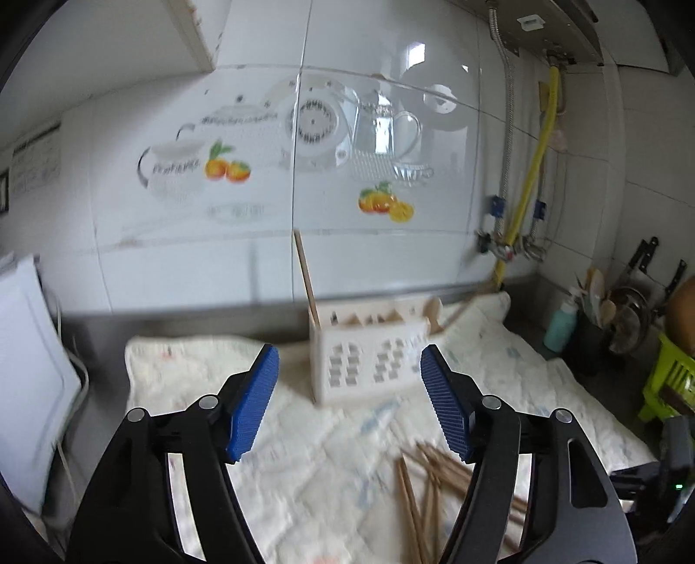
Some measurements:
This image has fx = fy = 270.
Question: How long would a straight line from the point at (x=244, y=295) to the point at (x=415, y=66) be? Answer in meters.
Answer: ~0.467 m.

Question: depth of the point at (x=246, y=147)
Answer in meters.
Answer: ~0.310 m.

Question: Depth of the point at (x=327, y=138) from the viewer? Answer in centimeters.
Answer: ~34.1 cm.

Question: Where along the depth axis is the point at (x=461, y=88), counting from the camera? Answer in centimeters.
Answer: ~36.2 cm.

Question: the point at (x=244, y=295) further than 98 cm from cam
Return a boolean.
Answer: False

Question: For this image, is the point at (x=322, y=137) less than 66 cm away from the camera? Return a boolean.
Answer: True

